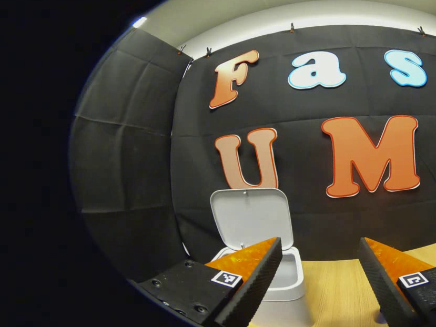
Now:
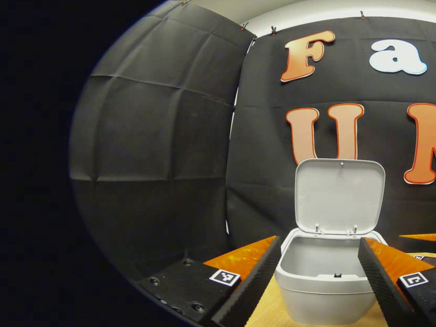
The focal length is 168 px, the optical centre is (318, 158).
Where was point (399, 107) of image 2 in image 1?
[315, 124]
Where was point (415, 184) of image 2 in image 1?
[339, 197]
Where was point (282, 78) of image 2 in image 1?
[210, 104]
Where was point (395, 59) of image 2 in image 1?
[313, 73]
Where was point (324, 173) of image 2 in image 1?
[233, 202]
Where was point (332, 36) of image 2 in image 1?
[256, 55]
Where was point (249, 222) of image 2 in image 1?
[202, 243]
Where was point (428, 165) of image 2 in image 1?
[350, 178]
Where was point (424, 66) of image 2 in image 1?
[343, 76]
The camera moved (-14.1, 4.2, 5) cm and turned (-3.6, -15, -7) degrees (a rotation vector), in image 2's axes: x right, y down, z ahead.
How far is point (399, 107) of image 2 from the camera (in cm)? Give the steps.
Match in image 1: (315, 124)
Lens distortion: too large to triangulate
Depth by eye ≈ 56.5 cm
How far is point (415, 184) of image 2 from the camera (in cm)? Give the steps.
Match in image 1: (339, 197)
Lens distortion: too large to triangulate
Depth by eye ≈ 56.5 cm
